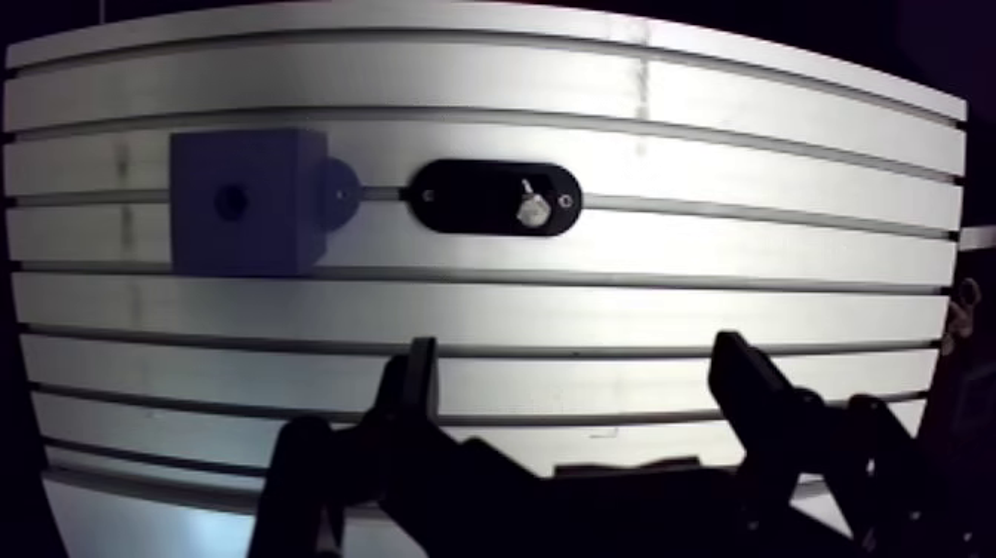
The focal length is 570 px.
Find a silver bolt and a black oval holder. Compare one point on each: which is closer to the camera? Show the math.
Silver bolt: pixel (529, 209), depth ~ 29.7 cm
Black oval holder: pixel (494, 195), depth ~ 33.7 cm
Depths: 29.7 < 33.7
Closer: silver bolt
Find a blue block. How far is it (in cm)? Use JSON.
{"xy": [245, 201], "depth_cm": 27.3}
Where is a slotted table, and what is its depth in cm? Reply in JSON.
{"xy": [593, 312], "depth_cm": 36.7}
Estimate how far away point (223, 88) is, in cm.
32.3
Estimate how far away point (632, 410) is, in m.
0.384
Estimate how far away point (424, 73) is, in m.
0.330
